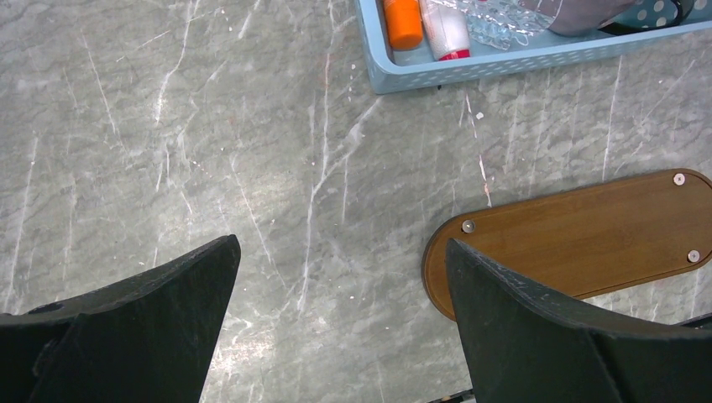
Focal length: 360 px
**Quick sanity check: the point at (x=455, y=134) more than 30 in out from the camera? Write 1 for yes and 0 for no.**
0

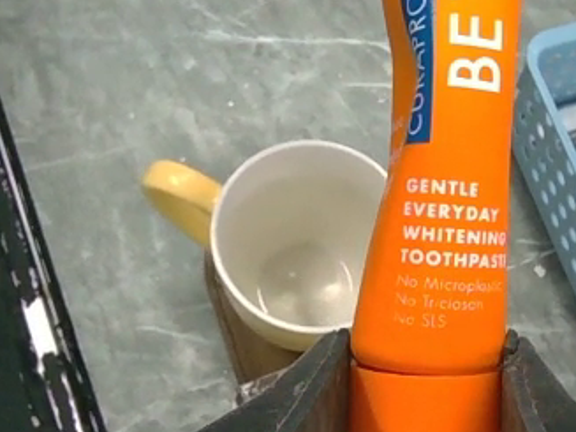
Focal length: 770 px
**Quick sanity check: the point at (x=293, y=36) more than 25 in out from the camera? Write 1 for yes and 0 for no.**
0

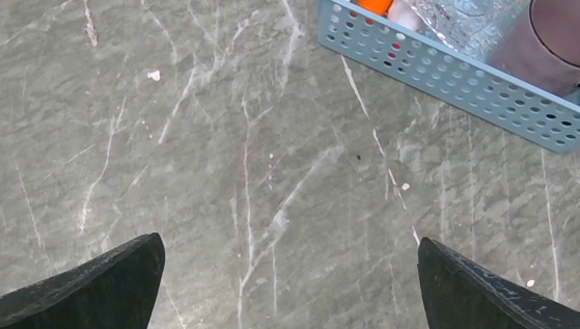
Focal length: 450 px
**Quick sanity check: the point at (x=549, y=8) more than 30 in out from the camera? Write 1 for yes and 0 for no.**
0

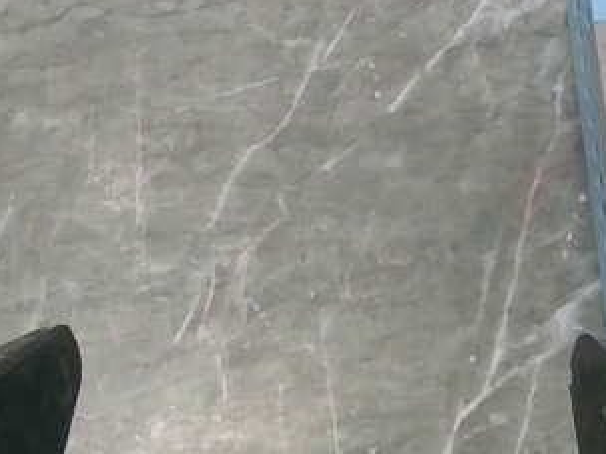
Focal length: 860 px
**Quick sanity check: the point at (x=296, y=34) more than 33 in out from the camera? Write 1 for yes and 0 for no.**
0

